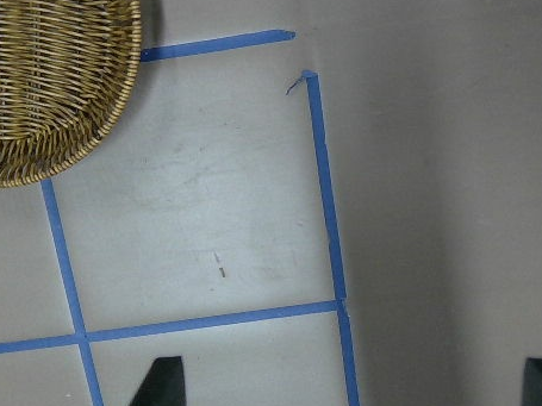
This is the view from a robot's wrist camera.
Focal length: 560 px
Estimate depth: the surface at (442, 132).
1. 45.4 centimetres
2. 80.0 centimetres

1.

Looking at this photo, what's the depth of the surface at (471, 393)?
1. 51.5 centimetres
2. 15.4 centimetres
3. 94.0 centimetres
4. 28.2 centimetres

1.

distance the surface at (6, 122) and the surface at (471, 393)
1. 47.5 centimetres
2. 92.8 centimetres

1.

